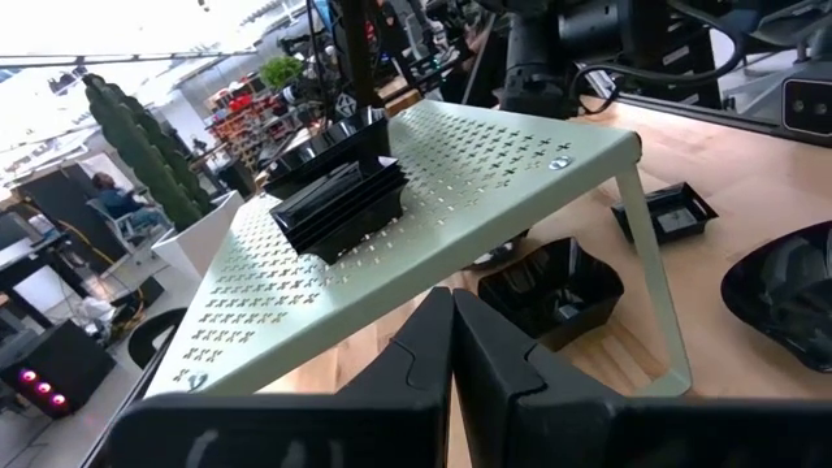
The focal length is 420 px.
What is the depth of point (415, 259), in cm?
17.7
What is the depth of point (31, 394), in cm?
303.2
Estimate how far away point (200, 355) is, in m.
0.191
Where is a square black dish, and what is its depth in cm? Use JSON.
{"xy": [555, 291], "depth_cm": 33.4}
